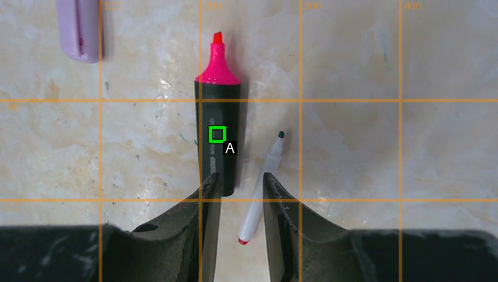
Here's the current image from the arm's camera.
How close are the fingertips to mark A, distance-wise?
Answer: around 2.9cm
